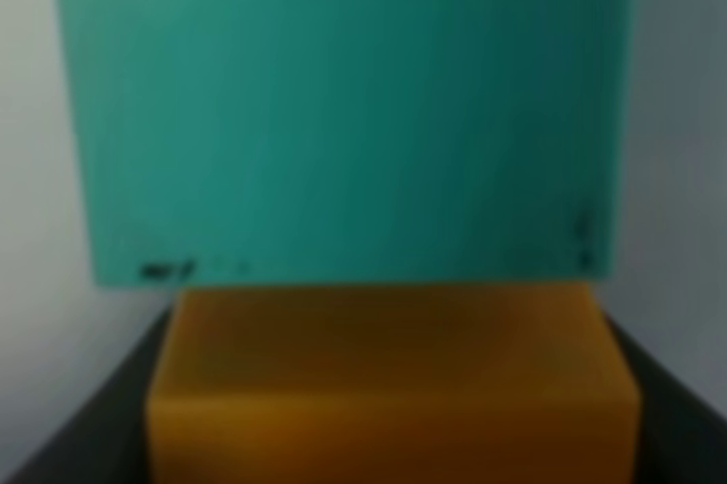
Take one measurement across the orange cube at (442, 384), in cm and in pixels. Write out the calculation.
Real span ≈ 4.8 cm
Endpoints: (152, 384), (634, 384)
Span in pixels = 634 - 152 = 482 px
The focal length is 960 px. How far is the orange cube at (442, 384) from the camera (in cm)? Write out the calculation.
Distance = focal length × real span / span in pixels = 960 × 4.8 / 482 = 9.6 cm
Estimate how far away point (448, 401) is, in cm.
9.3
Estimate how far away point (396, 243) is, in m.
0.085
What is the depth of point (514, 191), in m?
0.085
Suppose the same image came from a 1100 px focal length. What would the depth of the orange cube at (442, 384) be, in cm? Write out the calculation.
Distance = focal length × real span / span in pixels = 1100 × 4.8 / 482 = 11.0 cm
